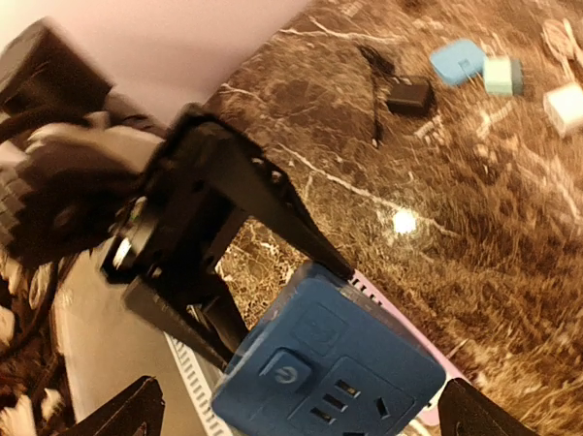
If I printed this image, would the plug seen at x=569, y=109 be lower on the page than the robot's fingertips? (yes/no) No.
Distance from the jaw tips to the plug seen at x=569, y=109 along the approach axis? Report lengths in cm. 20.8
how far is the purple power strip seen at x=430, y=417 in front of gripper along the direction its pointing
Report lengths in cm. 9.2
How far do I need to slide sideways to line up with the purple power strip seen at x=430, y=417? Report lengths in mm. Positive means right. +112
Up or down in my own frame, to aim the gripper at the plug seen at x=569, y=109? up
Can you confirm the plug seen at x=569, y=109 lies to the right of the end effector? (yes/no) Yes.
